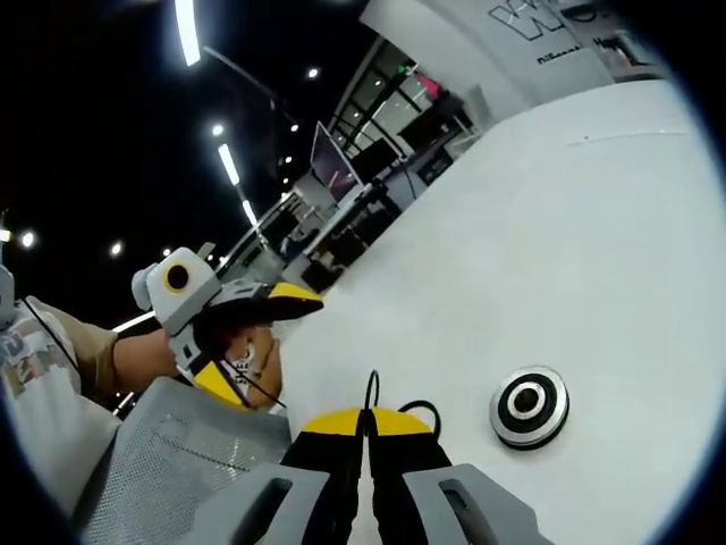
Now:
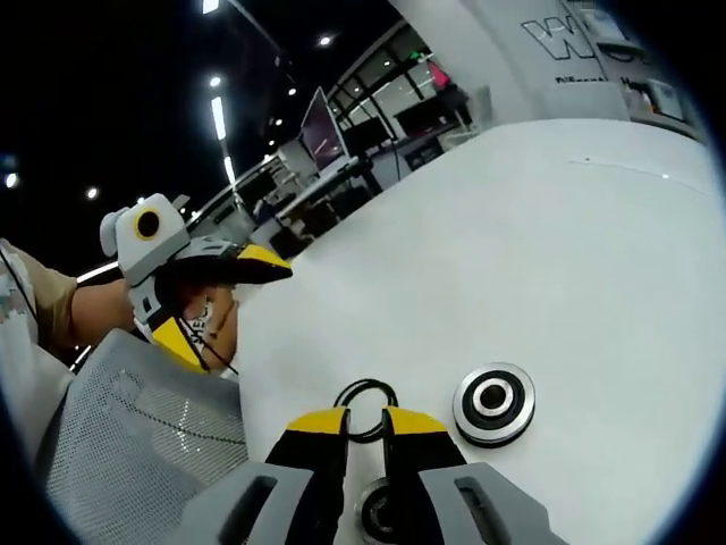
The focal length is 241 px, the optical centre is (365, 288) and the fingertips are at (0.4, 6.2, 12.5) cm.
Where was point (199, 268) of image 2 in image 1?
[234, 312]
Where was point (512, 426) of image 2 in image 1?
[547, 427]
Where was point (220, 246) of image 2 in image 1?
[251, 289]
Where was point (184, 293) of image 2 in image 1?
[223, 336]
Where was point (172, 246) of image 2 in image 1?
[205, 294]
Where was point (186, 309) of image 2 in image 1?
[227, 351]
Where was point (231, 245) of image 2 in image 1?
[262, 286]
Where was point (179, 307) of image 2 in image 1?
[220, 350]
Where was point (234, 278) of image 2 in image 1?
[269, 317]
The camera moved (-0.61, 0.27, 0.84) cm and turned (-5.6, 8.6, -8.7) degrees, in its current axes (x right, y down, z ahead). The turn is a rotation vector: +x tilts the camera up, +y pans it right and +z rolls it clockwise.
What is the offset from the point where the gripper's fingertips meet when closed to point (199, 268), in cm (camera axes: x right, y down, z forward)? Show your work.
Same point in image 1: (234, 312)
Lens distortion: too large to triangulate
Estimated depth ≈ 17.3 cm
Right of the camera ≈ -14.5 cm
Down from the camera ≈ -1.8 cm
Offset = (right, down, depth) − fingertips = (-14.5, -1.8, 17.3) − (0.4, 6.2, 12.5) = (-14.9, -8.0, 4.8) cm
Would closing now pinch that exact spot? no
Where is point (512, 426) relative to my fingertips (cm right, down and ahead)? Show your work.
Same point in image 1: (547, 427)
Lens distortion: too large to triangulate
Estimated depth ≈ 7.8 cm
Right of the camera ≈ 6.5 cm
Down from the camera ≈ 6.1 cm
Offset = (right, down, depth) − fingertips = (6.5, 6.1, 7.8) − (0.4, 6.2, 12.5) = (6.1, -0.1, -4.7) cm
Would closing now pinch that exact spot? no
